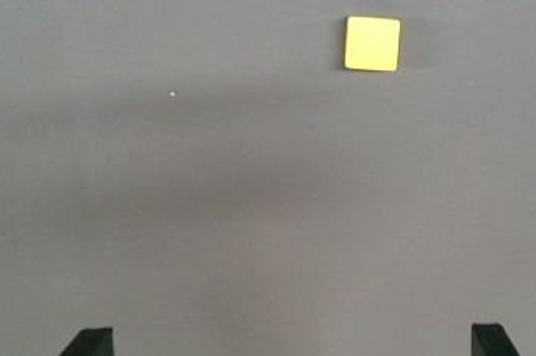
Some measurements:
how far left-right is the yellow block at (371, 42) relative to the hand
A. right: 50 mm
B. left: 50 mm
A
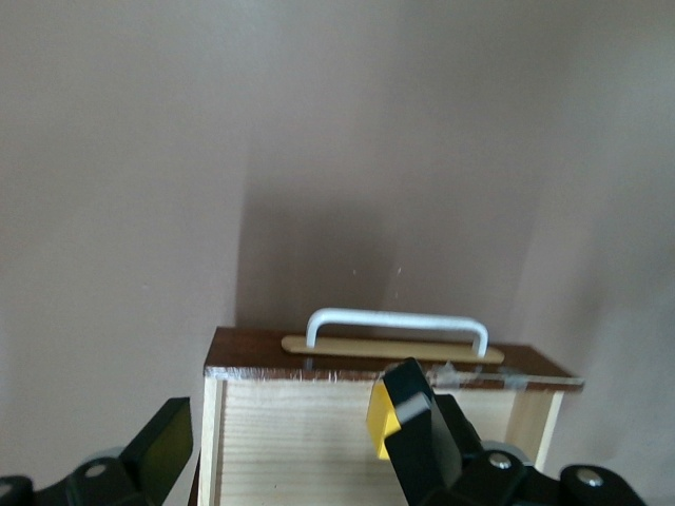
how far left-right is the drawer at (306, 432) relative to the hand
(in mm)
Left: 20 mm
